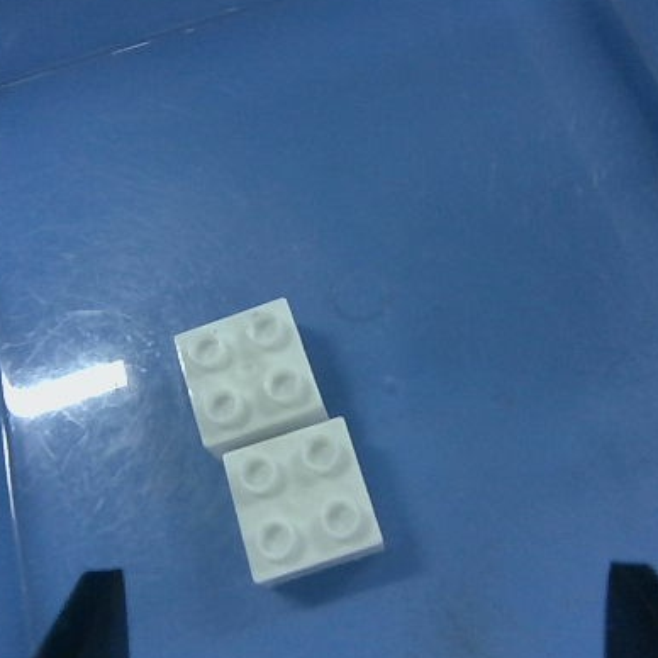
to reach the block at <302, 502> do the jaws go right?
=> no
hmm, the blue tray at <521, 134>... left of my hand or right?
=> right
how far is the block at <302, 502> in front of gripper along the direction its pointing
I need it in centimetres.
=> 3.0 centimetres
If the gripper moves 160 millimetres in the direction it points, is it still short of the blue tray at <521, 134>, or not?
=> no
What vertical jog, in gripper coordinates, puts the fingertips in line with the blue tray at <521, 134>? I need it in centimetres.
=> up 9.9 centimetres
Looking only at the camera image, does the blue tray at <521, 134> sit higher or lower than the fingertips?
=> higher
